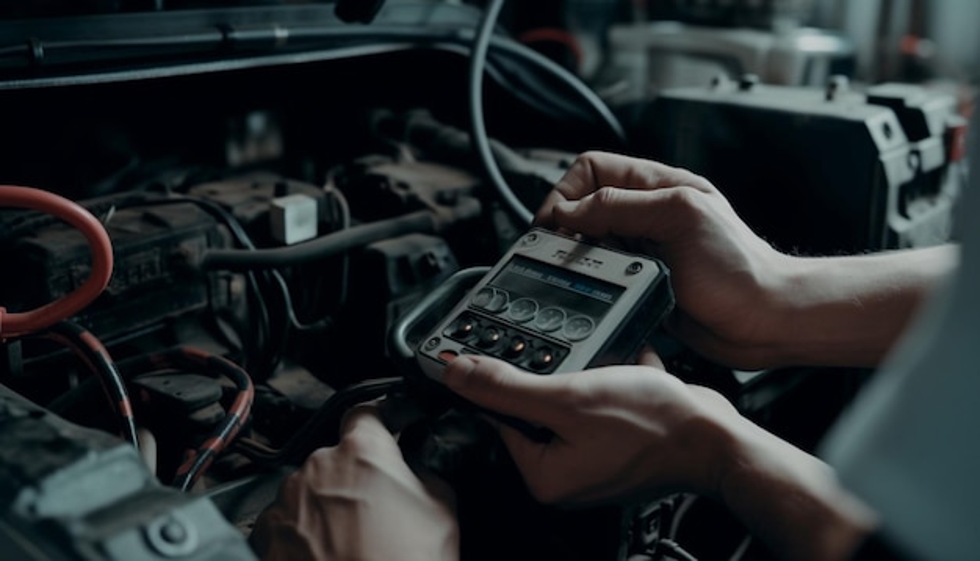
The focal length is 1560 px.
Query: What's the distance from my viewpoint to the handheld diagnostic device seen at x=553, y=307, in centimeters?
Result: Roughly 95.8 cm.
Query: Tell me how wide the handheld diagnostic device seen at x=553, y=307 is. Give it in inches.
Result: 3.5 in wide.
